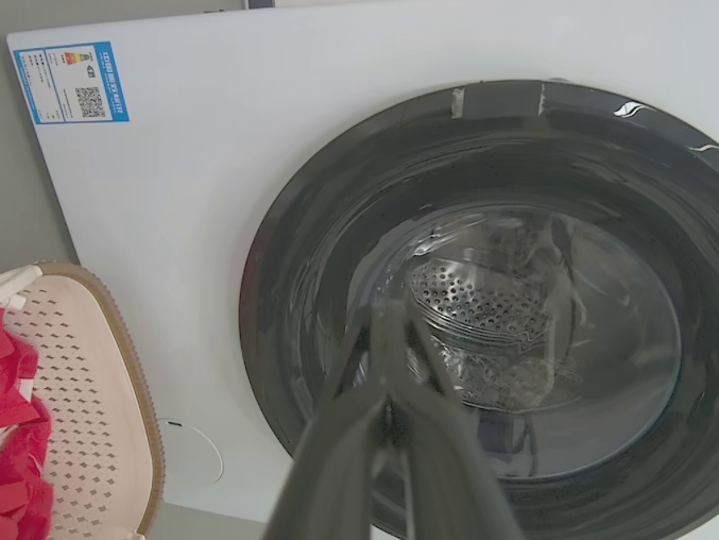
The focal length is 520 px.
How far back from the lens is the spot at pixel (533, 284) in cm? Return JSON. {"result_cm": 47.9}
Tell me how far into the scene the spot at pixel (657, 222) sits, measured from the camera. Give it in cm. Return JSON. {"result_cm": 38.5}
Tell me whether the spot at pixel (601, 70) is closer to the camera than the spot at pixel (412, 287). Return JSON. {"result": true}
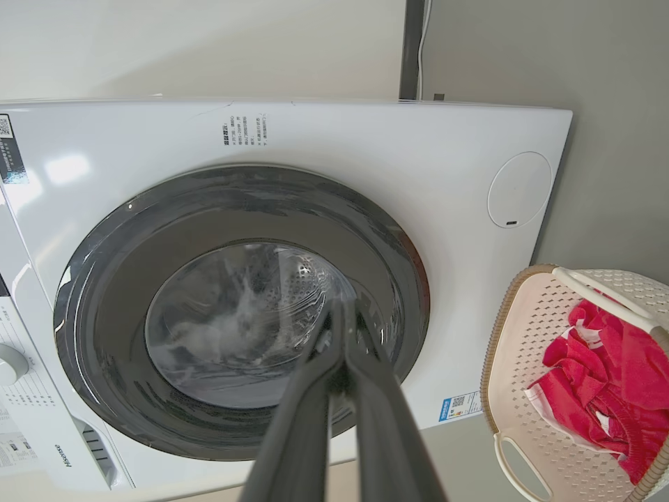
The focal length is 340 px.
How far back from the lens is the spot at pixel (667, 134) in cm? Return JSON. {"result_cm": 33.1}
Tell me how far into the scene the spot at pixel (487, 137) sits, measured from the camera. Give it in cm. Return JSON. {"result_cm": 42.0}
Tell me whether the spot at pixel (61, 56) is closer to the camera than the spot at pixel (247, 344). Return JSON. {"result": false}
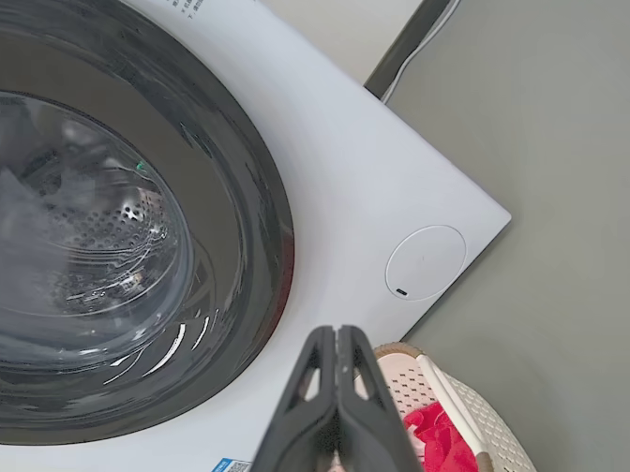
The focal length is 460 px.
How far back from the lens is the spot at pixel (450, 21) in cm? Return JSON. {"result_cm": 87.1}
Tell me how far into the scene the spot at pixel (183, 349) sits, measured from the camera. Give it in cm. Return JSON. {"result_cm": 49.2}
Tell me whether the spot at pixel (112, 180) is closer to the camera than the spot at pixel (514, 140). Return JSON. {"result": true}
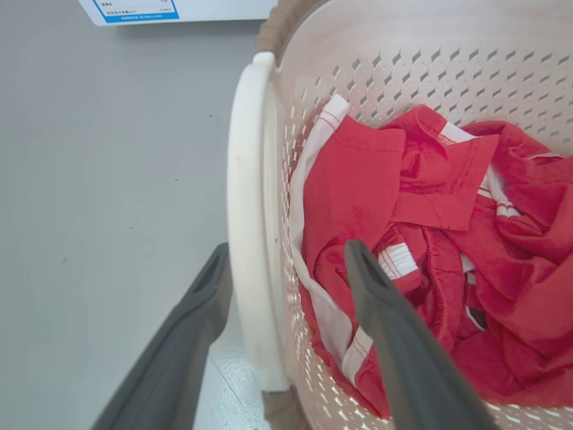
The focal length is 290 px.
How far back from the lens is the spot at pixel (271, 64) in cm? Return JSON. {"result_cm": 10.4}
Tell me how far into the scene the spot at pixel (219, 211) sits, measured from the camera. Give it in cm. Return JSON. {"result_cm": 23.9}
Tell me whether the spot at pixel (127, 338) is closer to the camera than the spot at pixel (108, 176). Return JSON. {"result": true}
